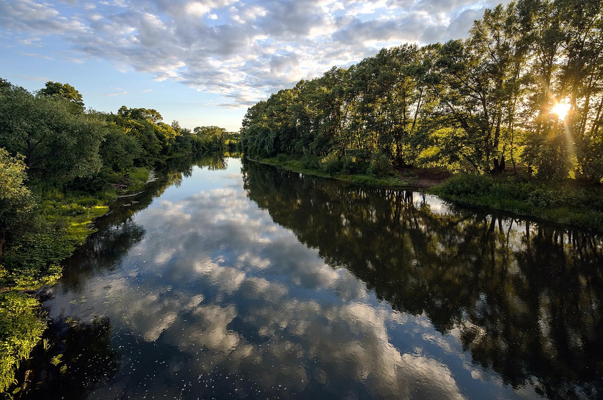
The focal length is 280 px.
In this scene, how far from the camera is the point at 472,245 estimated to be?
18000 mm

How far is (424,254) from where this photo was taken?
661 inches

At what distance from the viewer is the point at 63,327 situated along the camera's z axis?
1001 centimetres

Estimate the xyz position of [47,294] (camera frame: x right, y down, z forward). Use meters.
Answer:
(-11.15, 4.13, 12.14)

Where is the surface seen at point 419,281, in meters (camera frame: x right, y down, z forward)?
(5.82, 4.01, 13.64)

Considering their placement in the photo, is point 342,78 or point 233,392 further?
point 342,78

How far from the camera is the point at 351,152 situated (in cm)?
4716

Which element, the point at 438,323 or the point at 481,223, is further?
the point at 481,223

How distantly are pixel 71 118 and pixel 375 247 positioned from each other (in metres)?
23.9

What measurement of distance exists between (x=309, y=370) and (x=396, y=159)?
43.5 metres

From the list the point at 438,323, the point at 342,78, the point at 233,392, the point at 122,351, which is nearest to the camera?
the point at 233,392

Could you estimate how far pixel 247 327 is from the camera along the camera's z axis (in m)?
10.2

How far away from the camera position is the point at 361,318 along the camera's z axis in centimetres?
1090

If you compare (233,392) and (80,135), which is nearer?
(233,392)

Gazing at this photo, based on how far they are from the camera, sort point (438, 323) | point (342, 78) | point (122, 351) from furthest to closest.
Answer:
point (342, 78), point (438, 323), point (122, 351)

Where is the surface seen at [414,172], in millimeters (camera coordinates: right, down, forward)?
(17097, -4118, 42062)

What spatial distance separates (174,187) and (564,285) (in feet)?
135

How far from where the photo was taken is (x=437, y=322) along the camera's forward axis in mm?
10695

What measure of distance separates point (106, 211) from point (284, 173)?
1373 inches

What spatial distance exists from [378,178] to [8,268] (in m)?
38.6

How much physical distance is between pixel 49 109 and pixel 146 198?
14.0 meters

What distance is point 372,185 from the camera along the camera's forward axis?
134 feet

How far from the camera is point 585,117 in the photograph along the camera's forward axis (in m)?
24.6
